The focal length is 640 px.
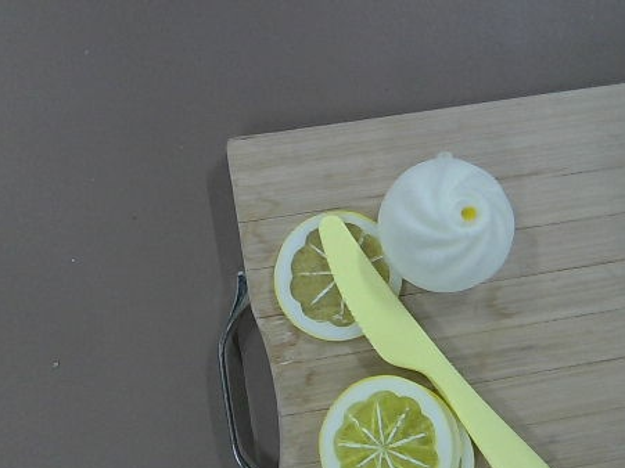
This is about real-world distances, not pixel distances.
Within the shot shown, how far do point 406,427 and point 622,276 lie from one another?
0.427ft

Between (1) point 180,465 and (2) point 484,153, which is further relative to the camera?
(2) point 484,153

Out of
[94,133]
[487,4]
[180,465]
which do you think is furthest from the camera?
[487,4]

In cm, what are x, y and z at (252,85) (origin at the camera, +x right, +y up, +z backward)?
(-3.0, 7.4, -32.2)

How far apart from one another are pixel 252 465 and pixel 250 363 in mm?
47

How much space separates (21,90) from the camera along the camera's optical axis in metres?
0.31

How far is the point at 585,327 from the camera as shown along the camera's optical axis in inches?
11.99

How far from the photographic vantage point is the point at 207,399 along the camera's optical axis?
11.70 inches

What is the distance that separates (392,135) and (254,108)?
0.07 meters

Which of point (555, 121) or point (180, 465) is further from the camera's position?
point (555, 121)

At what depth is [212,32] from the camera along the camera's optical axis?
0.32 m

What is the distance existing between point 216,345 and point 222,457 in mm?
52

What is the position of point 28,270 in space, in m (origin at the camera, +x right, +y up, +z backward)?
(-0.133, -0.017, -0.300)

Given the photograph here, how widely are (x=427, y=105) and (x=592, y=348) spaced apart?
14.2 cm

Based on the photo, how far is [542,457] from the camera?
0.962 ft

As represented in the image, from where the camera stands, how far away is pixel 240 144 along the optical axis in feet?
0.99

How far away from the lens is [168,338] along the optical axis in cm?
30.0

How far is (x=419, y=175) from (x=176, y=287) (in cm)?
12.4

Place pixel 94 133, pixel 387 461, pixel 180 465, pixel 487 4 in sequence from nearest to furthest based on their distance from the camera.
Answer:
1. pixel 387 461
2. pixel 180 465
3. pixel 94 133
4. pixel 487 4

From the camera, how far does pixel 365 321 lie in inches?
11.28

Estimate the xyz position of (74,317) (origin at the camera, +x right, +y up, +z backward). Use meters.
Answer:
(-0.111, -0.039, -0.298)

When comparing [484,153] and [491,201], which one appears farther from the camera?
[484,153]

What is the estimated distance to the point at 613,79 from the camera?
0.34m
